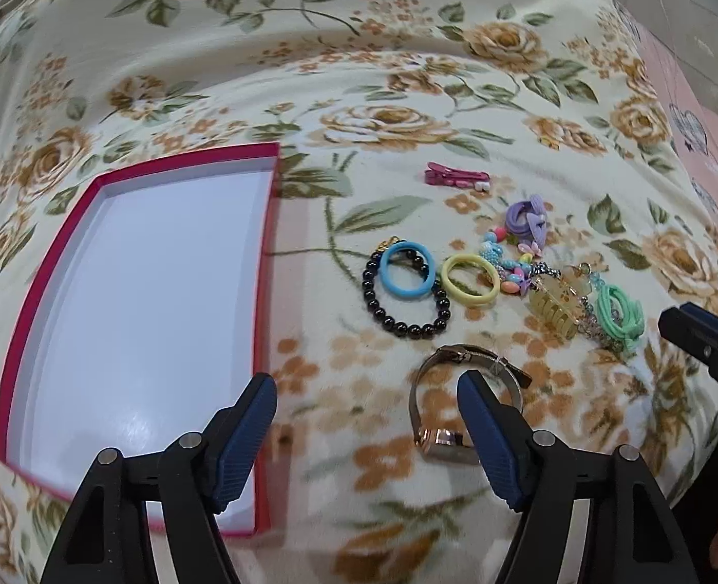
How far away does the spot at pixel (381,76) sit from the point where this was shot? Approx. 15.5 in.
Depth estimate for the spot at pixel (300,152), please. Approx. 11.4 in.
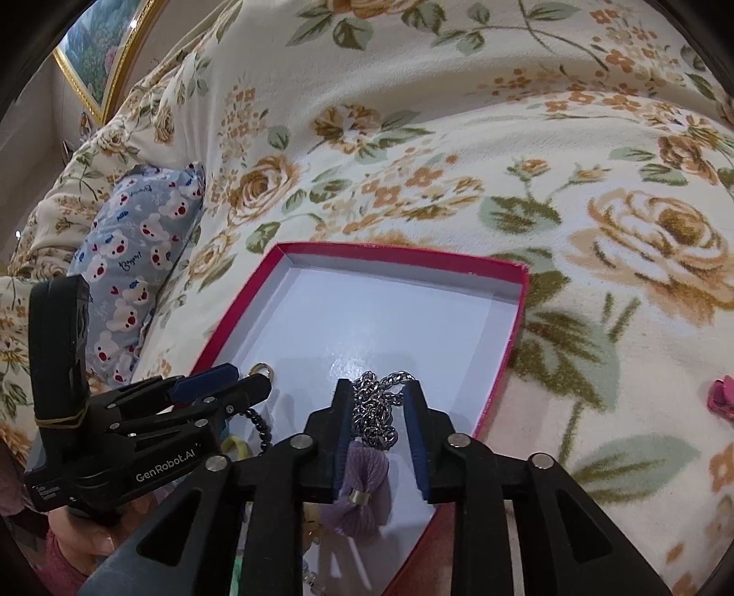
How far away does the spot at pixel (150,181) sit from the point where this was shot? Approx. 18.4 in.
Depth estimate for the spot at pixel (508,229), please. Approx. 6.9 in.
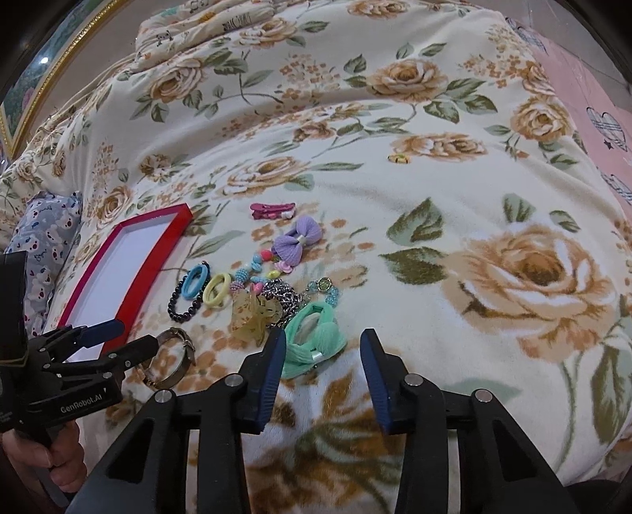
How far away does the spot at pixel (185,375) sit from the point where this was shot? Approx. 6.1 in.
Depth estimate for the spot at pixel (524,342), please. Approx. 4.3 in.
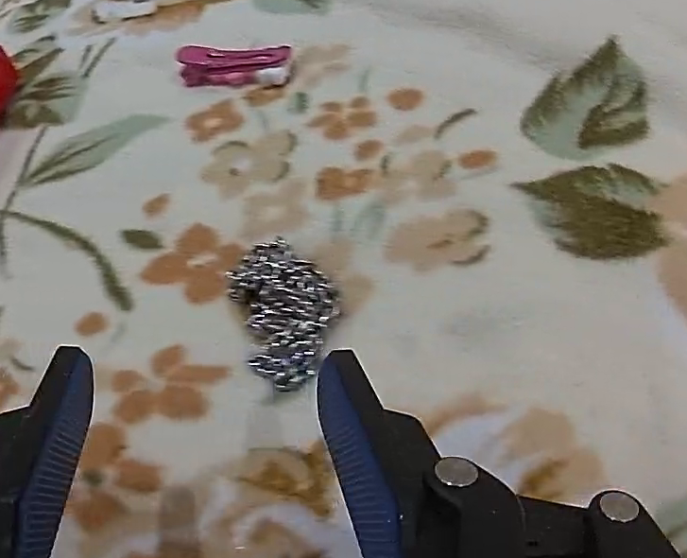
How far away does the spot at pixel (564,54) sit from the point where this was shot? Approx. 8.6 in.
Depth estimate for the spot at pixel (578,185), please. Approx. 7.4 in.
